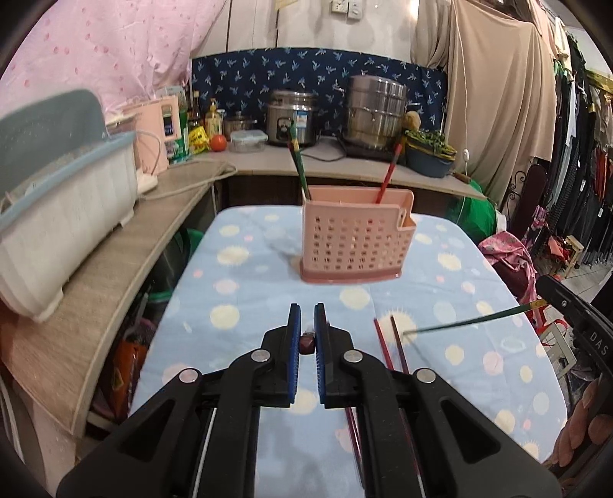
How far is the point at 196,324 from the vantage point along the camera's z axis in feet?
0.999

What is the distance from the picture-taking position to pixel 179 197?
490mm

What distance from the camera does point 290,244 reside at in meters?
0.476

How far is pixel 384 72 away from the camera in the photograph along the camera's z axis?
0.973 meters

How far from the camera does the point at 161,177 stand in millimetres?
591

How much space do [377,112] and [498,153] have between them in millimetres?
921

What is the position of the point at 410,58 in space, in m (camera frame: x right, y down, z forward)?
(0.630, -1.166, 0.986)

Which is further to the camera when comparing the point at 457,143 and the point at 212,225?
the point at 457,143

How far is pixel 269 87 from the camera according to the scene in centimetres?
104.0

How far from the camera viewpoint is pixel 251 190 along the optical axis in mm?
891

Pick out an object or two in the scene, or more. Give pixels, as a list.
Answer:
- green chopstick (467, 322)

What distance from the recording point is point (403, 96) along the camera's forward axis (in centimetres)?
78.0

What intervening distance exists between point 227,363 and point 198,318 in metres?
0.090

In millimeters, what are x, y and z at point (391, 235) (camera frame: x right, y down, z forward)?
(131, -20, 350)

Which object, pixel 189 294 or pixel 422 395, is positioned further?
pixel 189 294

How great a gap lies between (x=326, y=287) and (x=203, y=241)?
0.916ft

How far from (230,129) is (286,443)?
1221mm
